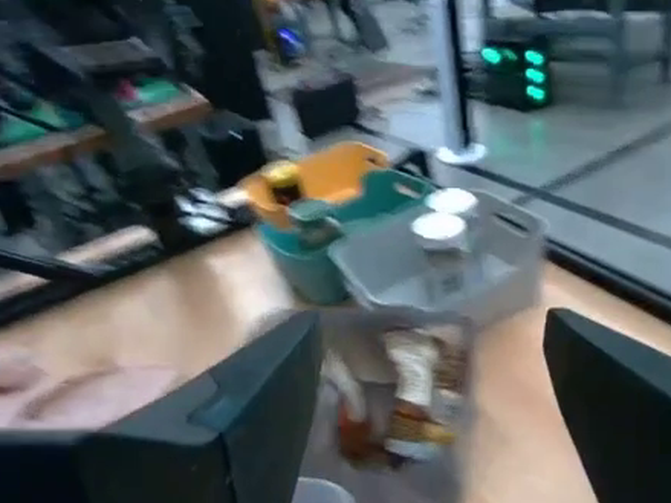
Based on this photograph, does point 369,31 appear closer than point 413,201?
No

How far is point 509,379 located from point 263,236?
0.350 m

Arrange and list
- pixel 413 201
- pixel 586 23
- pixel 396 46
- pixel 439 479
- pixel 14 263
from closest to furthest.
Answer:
1. pixel 439 479
2. pixel 413 201
3. pixel 14 263
4. pixel 586 23
5. pixel 396 46

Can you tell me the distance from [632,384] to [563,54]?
408.5cm

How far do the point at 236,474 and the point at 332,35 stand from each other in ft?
14.886

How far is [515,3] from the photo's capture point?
10.904 feet

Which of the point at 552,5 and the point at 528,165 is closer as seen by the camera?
the point at 528,165

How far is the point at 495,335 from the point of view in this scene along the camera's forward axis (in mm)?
465

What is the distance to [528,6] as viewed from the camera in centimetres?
329.1

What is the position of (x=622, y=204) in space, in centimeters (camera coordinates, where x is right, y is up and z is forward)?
(129.3, 21.4, 209.1)

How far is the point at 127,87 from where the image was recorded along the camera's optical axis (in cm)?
47.6

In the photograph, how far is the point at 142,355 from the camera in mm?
582

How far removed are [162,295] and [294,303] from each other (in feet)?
0.674

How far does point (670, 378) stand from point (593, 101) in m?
3.786

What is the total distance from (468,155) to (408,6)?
1753mm

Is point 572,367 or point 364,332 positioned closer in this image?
point 572,367

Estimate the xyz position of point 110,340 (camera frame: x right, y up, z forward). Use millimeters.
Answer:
(-272, -108, 629)

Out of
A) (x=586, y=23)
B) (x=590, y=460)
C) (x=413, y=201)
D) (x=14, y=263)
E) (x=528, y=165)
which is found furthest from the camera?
(x=586, y=23)

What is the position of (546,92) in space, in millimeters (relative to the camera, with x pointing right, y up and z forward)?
(1465, 1105, 3282)

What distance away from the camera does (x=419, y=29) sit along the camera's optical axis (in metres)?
3.942

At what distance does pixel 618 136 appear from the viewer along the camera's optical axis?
2683mm

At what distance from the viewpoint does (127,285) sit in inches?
29.32

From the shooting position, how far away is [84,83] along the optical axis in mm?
444
